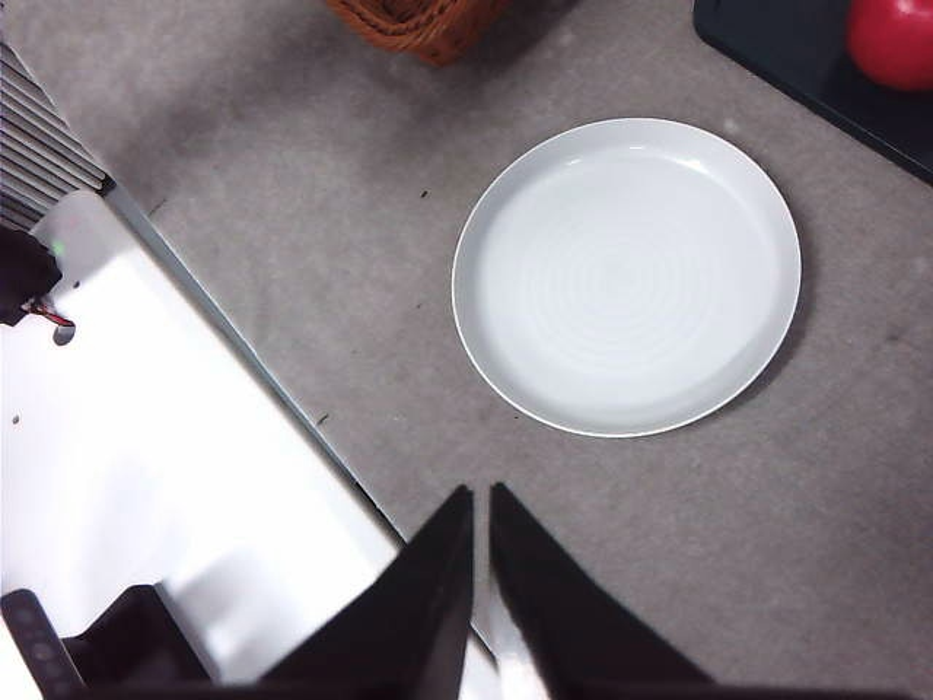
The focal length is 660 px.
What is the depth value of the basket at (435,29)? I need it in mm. Approximately 391 millimeters.
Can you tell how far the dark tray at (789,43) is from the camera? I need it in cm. Roughly 38.1 centimeters.
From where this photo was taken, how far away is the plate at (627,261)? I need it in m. Around 0.374 meters.
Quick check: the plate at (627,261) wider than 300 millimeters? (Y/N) N.
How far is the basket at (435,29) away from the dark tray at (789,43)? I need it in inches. Estimated: 8.1 inches.
